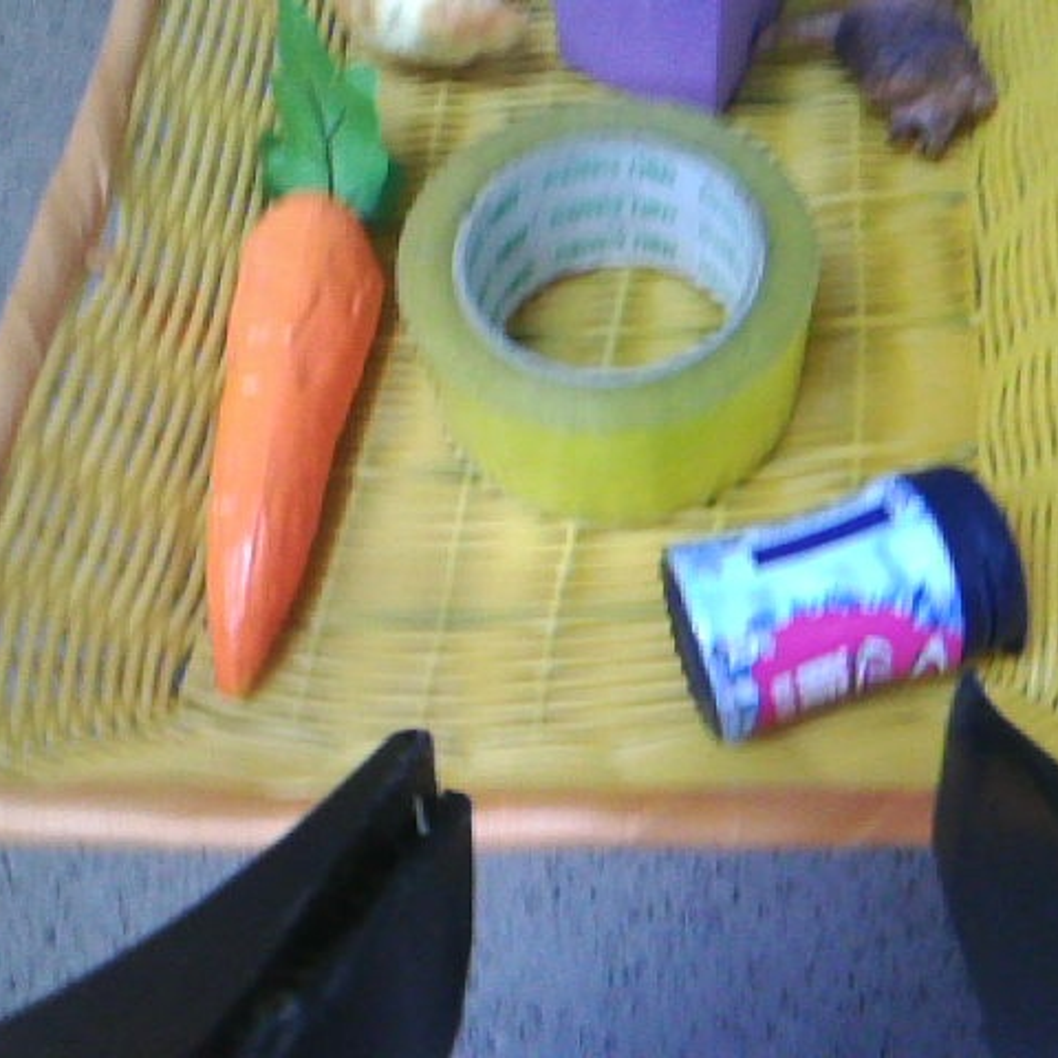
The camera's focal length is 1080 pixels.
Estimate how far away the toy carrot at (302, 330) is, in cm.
31.1
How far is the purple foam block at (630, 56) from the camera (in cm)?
37.5
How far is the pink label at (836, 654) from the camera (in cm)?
24.6
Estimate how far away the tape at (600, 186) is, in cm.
31.0
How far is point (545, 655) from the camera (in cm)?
28.7
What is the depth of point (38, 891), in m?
0.273
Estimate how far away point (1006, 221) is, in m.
0.330
